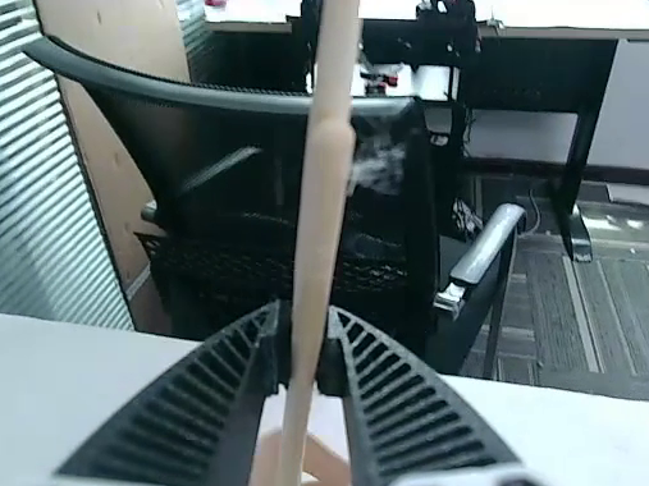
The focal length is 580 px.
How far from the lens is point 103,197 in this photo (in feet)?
3.409

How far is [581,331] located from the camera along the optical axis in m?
1.527

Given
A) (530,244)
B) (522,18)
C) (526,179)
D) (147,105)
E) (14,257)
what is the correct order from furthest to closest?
1. (526,179)
2. (530,244)
3. (522,18)
4. (14,257)
5. (147,105)

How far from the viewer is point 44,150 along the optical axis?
96.3 centimetres

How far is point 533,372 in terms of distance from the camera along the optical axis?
1.416m

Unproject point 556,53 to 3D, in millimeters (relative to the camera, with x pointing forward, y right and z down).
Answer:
(1615, 644, -529)

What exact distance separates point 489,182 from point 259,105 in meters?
1.667

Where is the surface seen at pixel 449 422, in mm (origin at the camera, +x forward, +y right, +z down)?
(93, 20, 28)

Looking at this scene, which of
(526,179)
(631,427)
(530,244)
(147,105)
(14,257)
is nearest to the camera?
(631,427)

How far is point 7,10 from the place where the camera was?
868mm

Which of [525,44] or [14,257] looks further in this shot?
[525,44]

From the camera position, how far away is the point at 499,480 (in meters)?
0.079

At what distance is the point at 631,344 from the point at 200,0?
145.1cm

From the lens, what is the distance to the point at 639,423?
425 mm

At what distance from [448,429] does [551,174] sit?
2.201 metres

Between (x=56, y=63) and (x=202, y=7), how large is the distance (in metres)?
1.026

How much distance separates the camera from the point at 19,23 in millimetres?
892

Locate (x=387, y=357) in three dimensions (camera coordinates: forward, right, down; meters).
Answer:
(0.109, 0.012, 0.021)

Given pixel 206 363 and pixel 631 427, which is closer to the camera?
pixel 206 363

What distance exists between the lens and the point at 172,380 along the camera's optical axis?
0.334 feet

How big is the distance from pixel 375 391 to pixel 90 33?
108.7cm

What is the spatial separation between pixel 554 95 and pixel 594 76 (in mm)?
113

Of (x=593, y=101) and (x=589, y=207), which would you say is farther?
(x=589, y=207)
